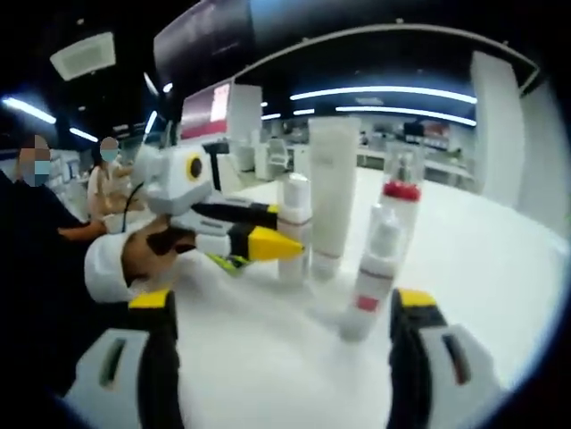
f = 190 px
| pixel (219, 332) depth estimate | 0.5 ft |
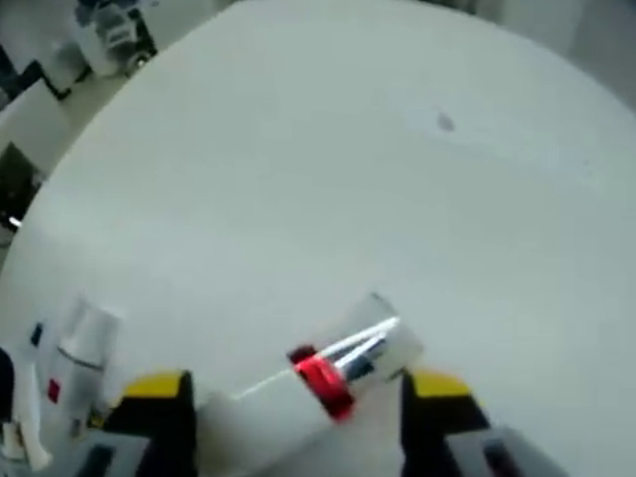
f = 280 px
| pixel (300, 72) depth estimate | 0.9 ft |
